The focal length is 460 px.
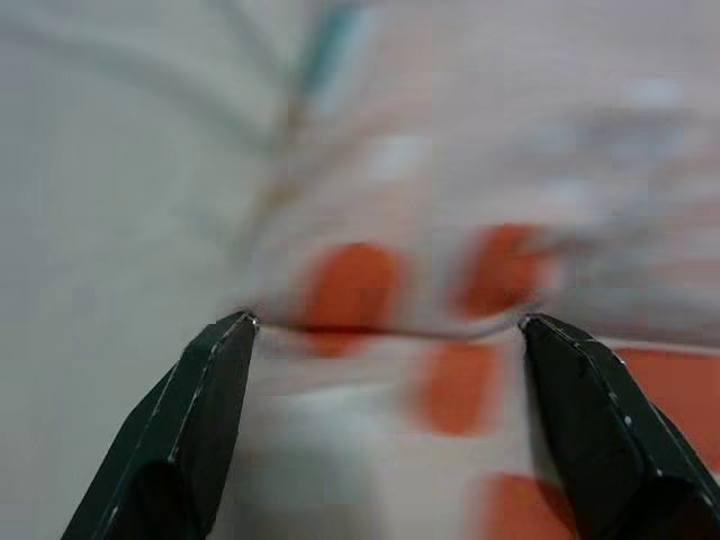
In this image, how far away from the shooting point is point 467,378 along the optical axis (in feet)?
0.320

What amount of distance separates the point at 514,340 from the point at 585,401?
2.6 cm

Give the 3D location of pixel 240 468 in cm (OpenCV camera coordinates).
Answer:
(-2.5, 4.1, 9.2)

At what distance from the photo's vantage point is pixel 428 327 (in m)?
0.101

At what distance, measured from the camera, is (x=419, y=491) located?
83 mm

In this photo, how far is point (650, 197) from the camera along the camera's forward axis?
113 millimetres

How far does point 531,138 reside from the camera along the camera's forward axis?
0.365 feet

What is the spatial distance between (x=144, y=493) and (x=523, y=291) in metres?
0.085

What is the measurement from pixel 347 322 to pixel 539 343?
4.4 cm

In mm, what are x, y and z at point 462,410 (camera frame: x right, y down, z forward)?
(21, 29, 94)

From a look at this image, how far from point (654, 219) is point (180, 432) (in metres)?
0.116

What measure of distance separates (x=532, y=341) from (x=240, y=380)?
66mm

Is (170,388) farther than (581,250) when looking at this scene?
No

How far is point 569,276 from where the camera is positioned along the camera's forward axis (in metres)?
0.109

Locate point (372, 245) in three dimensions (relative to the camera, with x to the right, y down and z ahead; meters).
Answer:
(0.003, -0.005, 0.106)

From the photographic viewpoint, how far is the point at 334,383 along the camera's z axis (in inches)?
3.73

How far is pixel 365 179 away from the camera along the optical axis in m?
0.114

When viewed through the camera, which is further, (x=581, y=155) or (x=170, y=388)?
(x=581, y=155)

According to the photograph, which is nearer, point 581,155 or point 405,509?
point 405,509

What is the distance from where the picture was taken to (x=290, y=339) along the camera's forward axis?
4.19 inches

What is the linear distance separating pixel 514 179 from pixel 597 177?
0.070 ft
